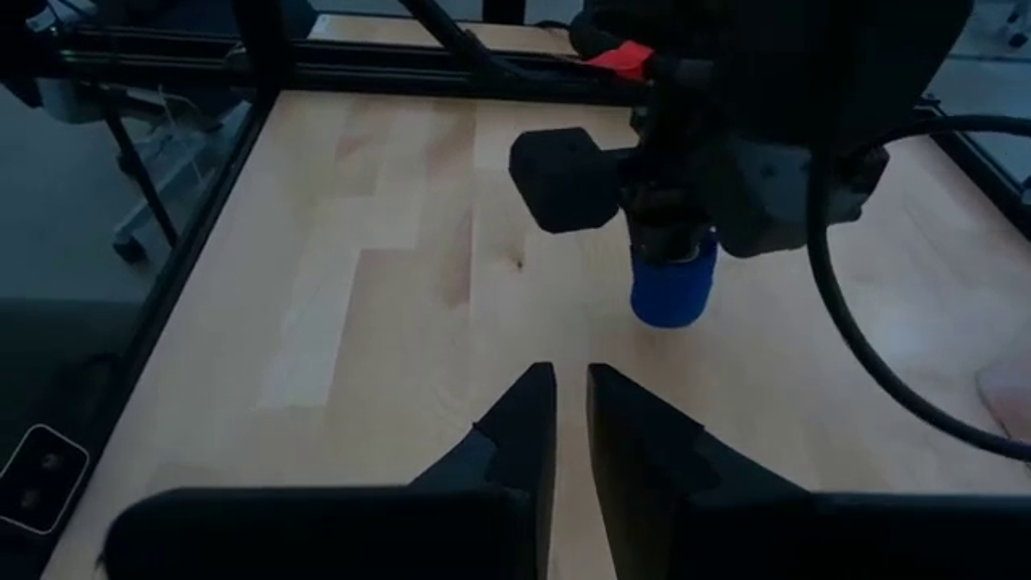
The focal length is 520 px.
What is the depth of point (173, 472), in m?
0.286
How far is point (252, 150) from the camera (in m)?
0.472
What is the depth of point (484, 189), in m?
0.465
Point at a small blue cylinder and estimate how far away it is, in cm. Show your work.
Pixel: (670, 284)
Edge pixels: (633, 280), (712, 280)
Span in pixels = 712 − 633 = 79 px
True span ≈ 4.7 cm
Depth = focal length × true span ÷ span in pixels = 520 × 4.7 ÷ 79 = 30.9 cm
